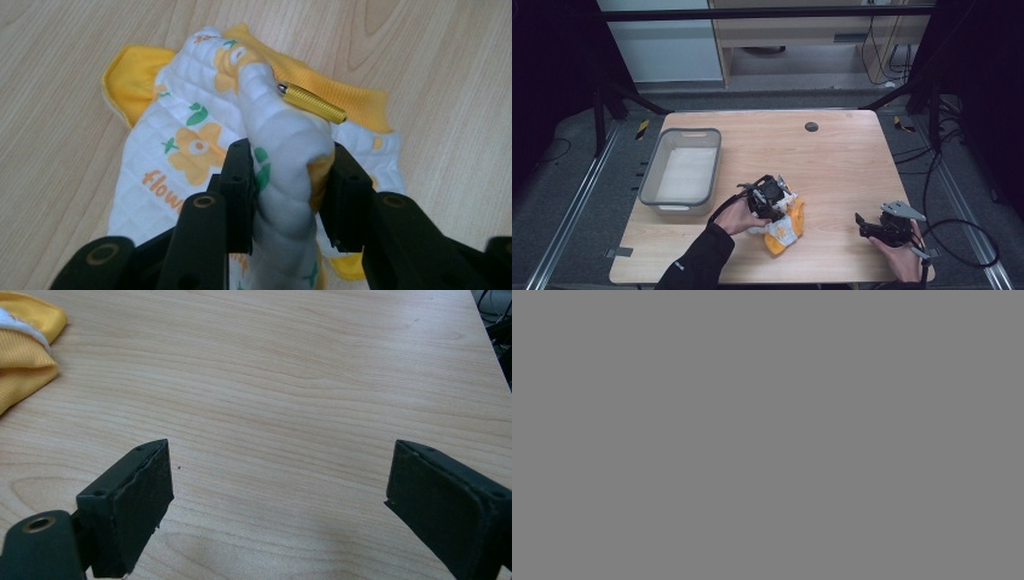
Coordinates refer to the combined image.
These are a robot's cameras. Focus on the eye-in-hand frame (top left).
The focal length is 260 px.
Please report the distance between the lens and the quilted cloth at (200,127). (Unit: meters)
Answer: Looks like 0.121 m.
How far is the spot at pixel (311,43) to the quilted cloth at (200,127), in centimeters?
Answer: It's about 10.3 cm.
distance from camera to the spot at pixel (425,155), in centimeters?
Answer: Depth: 16.7 cm.
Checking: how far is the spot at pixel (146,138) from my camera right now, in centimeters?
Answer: Estimated at 12.3 cm.
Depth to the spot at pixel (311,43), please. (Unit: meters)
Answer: The camera is 0.176 m from the spot at pixel (311,43).
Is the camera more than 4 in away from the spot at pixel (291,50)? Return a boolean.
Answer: True
